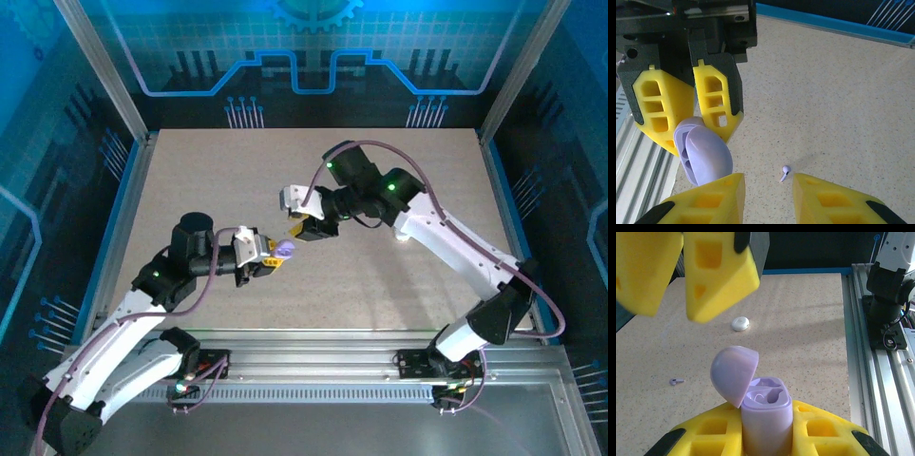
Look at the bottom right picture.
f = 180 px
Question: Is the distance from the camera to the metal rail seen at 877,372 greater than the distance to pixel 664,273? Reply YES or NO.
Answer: YES

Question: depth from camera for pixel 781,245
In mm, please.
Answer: 680 mm

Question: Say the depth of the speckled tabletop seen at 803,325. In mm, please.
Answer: 485 mm

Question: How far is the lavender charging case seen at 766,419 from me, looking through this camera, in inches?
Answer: 2.4 in

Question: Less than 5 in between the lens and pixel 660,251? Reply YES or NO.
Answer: YES

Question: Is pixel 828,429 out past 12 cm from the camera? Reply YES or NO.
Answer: NO

